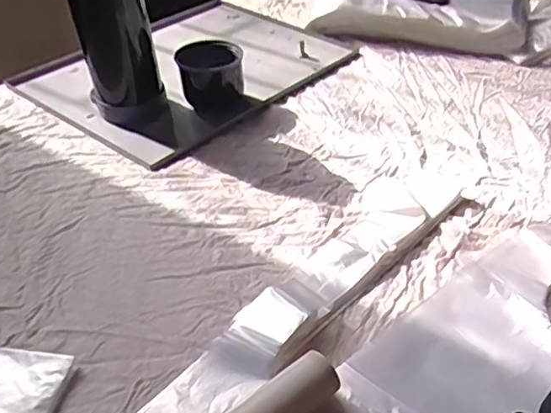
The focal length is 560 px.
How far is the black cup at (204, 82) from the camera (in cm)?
78.9
